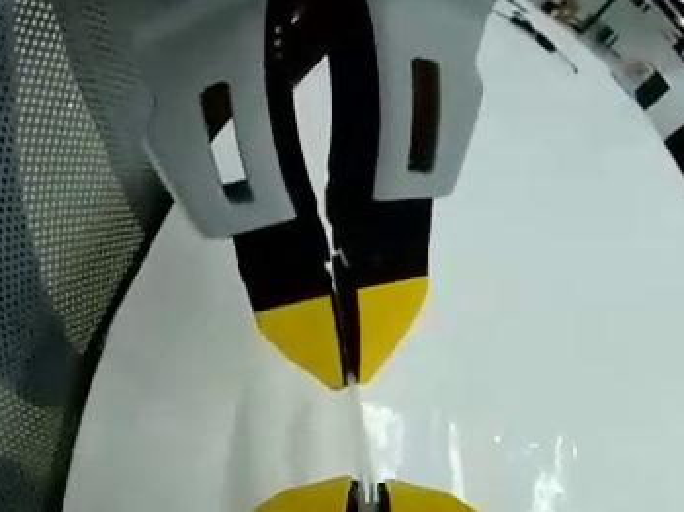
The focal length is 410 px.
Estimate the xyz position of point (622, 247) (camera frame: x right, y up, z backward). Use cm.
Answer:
(34.7, 1.5, -42.8)

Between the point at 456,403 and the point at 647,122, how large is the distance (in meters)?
1.52

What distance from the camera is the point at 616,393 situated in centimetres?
28.3

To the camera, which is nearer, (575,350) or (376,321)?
(376,321)

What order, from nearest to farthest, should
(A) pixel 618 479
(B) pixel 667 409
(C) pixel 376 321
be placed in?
(C) pixel 376 321, (A) pixel 618 479, (B) pixel 667 409

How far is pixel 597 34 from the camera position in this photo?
3926mm

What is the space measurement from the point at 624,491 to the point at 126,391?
0.35m

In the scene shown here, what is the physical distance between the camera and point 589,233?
0.40 meters

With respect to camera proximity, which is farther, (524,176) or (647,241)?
(647,241)

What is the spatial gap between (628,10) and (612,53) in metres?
0.65

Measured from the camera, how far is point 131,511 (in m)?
0.13

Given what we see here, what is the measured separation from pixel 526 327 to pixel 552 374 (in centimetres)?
4.0

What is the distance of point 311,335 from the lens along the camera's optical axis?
124 mm

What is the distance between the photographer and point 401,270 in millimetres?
116

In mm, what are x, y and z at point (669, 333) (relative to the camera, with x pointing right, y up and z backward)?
(406, -91, -389)

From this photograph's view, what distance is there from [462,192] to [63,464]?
12.69 inches

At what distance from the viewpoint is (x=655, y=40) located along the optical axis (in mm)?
3348

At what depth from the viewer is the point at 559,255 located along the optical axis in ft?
1.13

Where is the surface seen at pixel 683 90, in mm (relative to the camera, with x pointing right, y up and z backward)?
(2091, 1080, -1761)

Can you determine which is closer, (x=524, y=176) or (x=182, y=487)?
(x=182, y=487)

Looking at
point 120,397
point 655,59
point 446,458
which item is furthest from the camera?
point 655,59

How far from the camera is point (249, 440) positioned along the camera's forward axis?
0.538 ft

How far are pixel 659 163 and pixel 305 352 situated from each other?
3.795 feet
